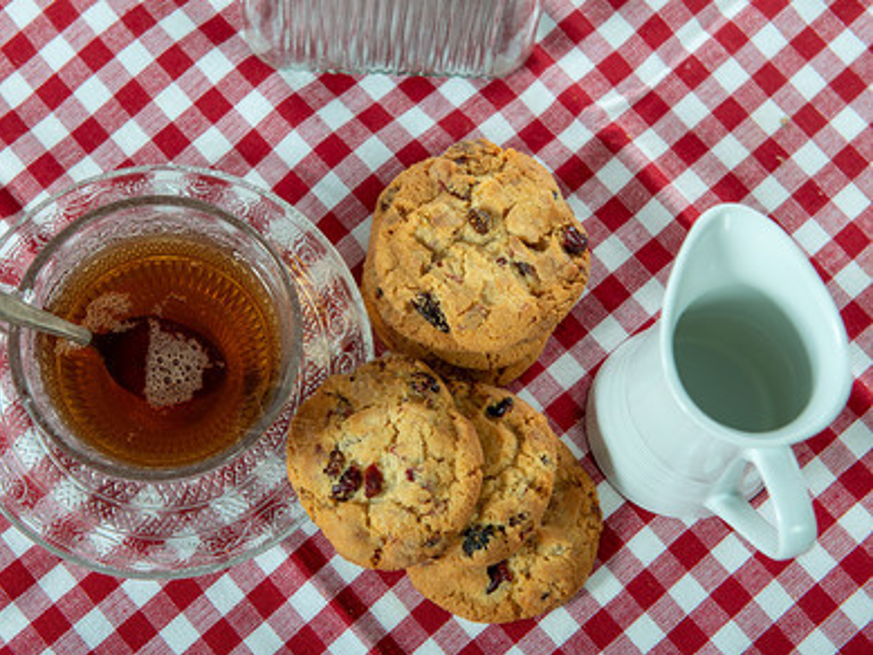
Can I get the width of the chocolate chip cookie at pixel (474, 259)?
a. 15.2cm
b. 3.3cm
c. 7.1cm

c.

Camera distance of the brown tea at pixel (162, 351)?
a. 27.0cm
b. 50.3cm

b.

Width of the brown tea at pixel (162, 351) greater than 6cm?
a. Yes
b. No

a.

How wide is the white ceramic milk jug at pixel (726, 384), for grasping purposes?
a. 20.1cm
b. 4.5cm
c. 9.4cm

c.

Determine the physical width of the cup rim at pixel (115, 207).
a. 9.2cm
b. 13.4cm

a.

The stack of cookie at pixel (445, 487) — how long is it?
a. 10.8cm
b. 4.9cm
c. 1.0cm
d. 2.3cm

a.

